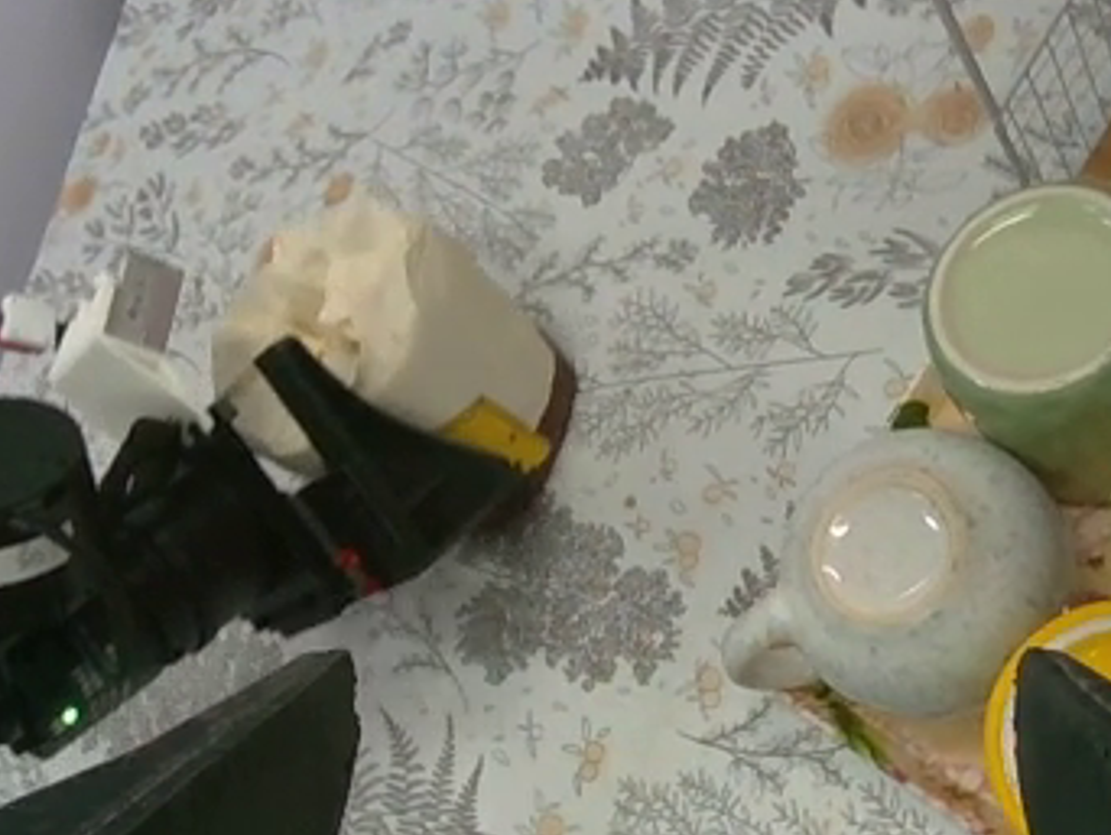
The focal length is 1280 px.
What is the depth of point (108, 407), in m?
0.474
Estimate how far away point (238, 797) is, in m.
0.111
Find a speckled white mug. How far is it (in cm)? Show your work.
Position in the image: (927, 560)
Opposite edges: (849, 697), (992, 449)
Size in the image = √((992 - 849)² + (697 - 449)²) = 286 px
Actual size ≈ 9.1 cm
Depth = focal length · actual size / size in the image = 1280 · 9.1 / 286 = 40.7 cm
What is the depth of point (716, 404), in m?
0.555
